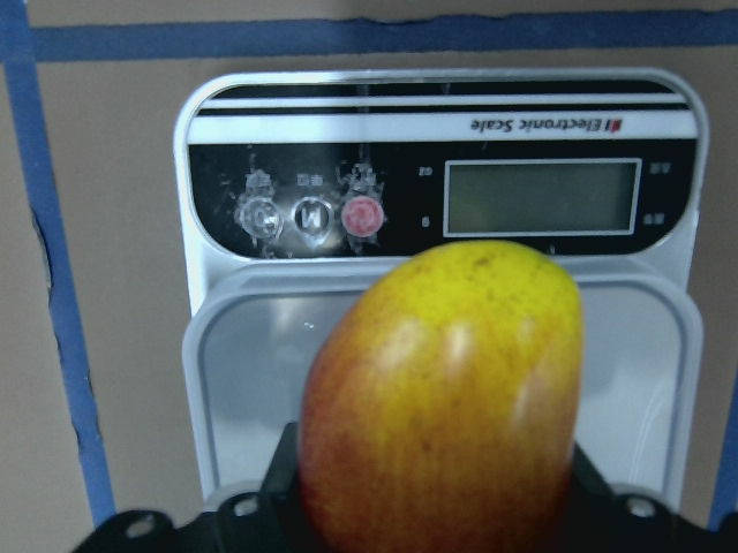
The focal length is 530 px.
**Question:** What distance separates the scale at (236, 370) from the mango at (445, 391)? I need it in cm. Leave out the unit.
**Answer:** 8.5

**Question:** The mango at (445, 391) or the scale at (236, 370): which one is farther away from the camera?
**Answer:** scale

**Question:** please estimate depth for point (187, 315)
I need it in cm. Leave out the unit.
**Answer:** 17.5

